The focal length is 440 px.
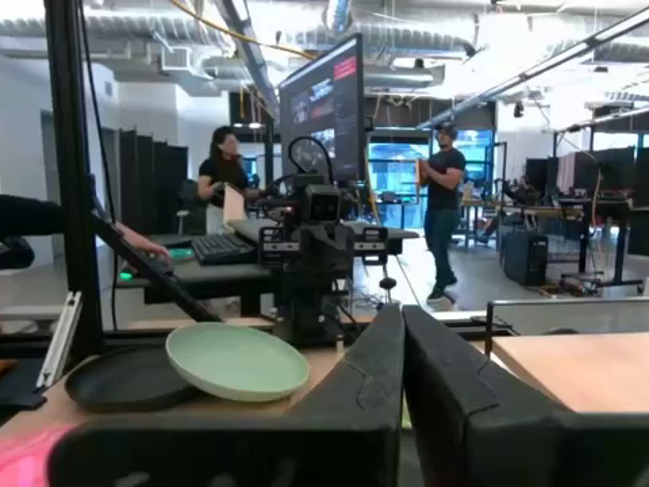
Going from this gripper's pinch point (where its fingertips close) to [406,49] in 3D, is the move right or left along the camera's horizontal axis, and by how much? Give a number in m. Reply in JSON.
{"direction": "right", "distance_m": 0.809}

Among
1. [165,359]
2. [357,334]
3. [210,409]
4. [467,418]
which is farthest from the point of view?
[357,334]

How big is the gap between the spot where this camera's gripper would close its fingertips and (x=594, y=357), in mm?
294

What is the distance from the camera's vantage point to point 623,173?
4.450 m

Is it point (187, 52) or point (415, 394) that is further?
point (187, 52)

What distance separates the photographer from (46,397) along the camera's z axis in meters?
0.599

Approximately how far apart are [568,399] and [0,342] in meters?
0.889

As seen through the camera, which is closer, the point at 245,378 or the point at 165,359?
the point at 245,378

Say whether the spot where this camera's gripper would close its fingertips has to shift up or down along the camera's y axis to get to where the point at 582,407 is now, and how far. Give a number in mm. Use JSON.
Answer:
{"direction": "down", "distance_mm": 81}

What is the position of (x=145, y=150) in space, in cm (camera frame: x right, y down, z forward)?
(-174.2, -90.7, 446.9)

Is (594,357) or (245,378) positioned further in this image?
(245,378)

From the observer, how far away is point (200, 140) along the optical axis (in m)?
5.277

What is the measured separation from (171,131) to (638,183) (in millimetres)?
5216

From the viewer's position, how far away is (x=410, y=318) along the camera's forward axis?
0.097 meters

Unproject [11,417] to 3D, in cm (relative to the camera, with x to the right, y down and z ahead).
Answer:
(-37.8, 21.1, 56.2)

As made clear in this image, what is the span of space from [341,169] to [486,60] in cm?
468.0

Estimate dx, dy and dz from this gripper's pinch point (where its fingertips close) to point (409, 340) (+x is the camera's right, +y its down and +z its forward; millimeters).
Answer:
(-3, 0, -21)

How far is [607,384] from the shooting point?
27.6cm

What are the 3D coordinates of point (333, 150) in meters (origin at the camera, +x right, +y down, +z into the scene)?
(0.027, -0.257, 1.226)

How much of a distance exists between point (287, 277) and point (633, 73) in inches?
232.03

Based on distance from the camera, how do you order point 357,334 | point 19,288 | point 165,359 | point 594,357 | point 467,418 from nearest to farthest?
point 467,418 < point 594,357 < point 165,359 < point 357,334 < point 19,288

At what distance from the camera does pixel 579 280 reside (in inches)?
175.35

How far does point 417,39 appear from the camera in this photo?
4326mm

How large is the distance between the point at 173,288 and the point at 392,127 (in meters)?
4.892

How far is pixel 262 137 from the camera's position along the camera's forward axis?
17.320ft

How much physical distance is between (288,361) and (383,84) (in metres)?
5.105

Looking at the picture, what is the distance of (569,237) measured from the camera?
483.5 cm
